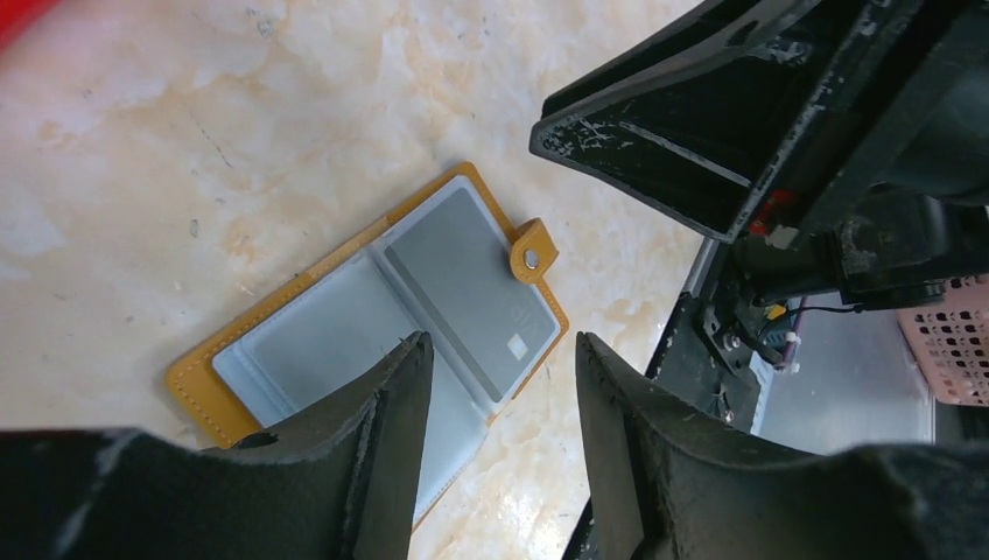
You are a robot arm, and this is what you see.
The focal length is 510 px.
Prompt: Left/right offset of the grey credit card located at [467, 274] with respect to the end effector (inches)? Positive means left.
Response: 0.6

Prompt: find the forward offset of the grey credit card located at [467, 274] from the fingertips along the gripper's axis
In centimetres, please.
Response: 6.4

